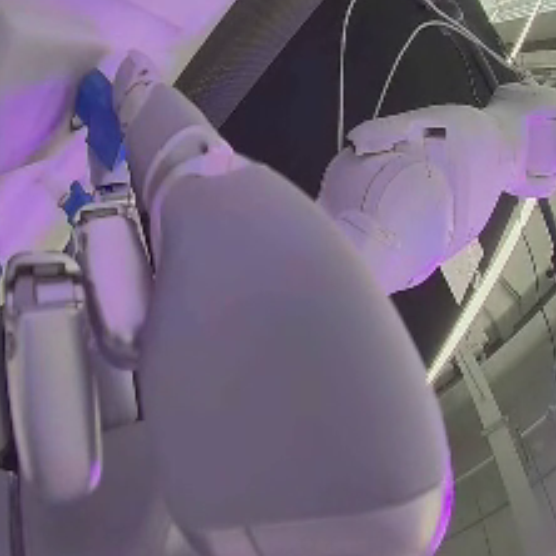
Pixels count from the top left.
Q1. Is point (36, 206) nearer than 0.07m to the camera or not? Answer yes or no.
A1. No.

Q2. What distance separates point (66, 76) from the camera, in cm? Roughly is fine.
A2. 9

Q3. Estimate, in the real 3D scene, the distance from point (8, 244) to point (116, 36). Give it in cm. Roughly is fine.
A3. 13

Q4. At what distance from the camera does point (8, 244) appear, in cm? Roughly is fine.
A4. 16

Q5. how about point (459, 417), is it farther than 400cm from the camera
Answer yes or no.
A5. No.

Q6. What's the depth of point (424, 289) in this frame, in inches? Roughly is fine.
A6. 48

